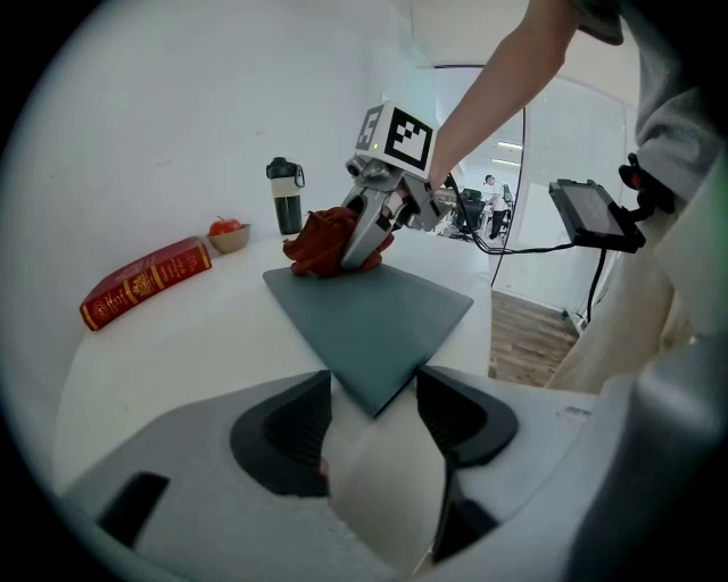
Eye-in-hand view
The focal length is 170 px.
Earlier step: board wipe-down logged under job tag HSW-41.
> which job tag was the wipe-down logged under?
It was logged under job tag HSW-41.
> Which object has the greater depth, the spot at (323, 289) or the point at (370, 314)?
the spot at (323, 289)
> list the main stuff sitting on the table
There's a thick book, a small bowl with fruit in it, a tumbler, a flat board and a bunched-up cloth.
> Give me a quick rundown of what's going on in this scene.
Someone is using a hand-held gripper with a black-and-white marker cube on it to hold a cloth over a flat board on a white table. Other items sit along the wall side of the table, and a second gripper's jaws are in the foreground. Through the opening behind, another person is visible in the next room.
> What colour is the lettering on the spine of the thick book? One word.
Gold
